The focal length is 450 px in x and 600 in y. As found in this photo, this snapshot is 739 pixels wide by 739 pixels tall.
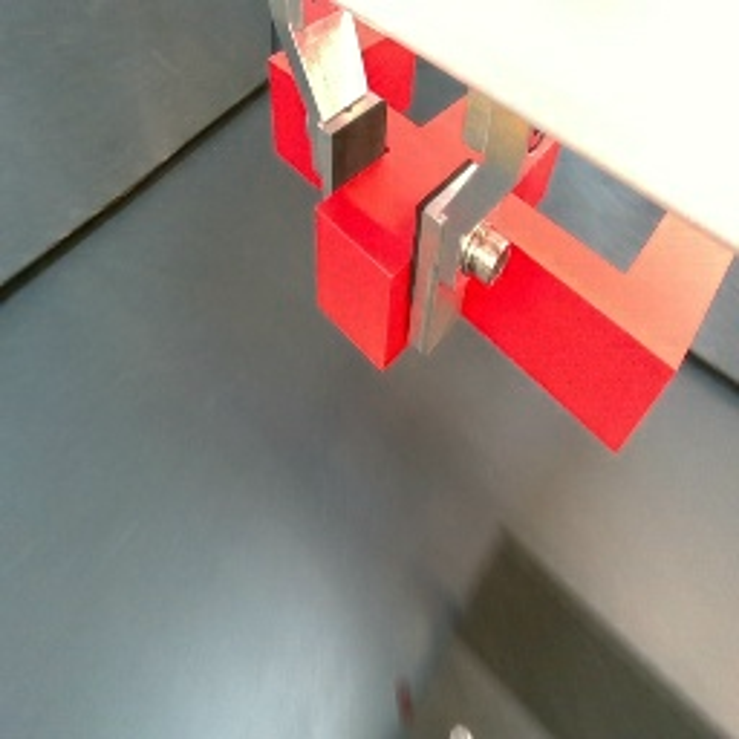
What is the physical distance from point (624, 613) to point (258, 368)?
0.643 feet

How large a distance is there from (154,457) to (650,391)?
20.9cm

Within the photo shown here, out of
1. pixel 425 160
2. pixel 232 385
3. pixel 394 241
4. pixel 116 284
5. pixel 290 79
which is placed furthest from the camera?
pixel 116 284

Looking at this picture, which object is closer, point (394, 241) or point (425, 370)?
point (394, 241)

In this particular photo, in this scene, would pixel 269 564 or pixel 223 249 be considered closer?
pixel 269 564

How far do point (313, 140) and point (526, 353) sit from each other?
0.090 meters

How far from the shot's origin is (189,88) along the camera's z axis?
0.312 metres

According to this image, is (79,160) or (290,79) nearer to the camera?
(290,79)

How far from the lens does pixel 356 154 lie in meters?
0.150

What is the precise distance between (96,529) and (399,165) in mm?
180

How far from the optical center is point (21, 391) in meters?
0.236

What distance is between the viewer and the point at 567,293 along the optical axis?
13.4 cm

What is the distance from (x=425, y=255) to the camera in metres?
0.129

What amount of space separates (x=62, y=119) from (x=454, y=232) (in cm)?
26.4

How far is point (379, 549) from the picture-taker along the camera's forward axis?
20.6 cm

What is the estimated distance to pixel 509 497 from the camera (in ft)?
0.714

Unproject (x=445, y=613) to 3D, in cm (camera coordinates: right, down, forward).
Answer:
(3.7, 7.8, 19.5)

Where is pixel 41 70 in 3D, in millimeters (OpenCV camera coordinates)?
(-185, -131, 260)

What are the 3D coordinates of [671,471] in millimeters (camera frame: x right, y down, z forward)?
(156, 37, 225)

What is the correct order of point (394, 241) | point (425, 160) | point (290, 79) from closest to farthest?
point (394, 241)
point (425, 160)
point (290, 79)

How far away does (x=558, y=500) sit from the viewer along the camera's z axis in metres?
0.217

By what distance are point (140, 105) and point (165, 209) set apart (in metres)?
0.053

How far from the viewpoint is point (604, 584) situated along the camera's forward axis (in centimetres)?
20.1
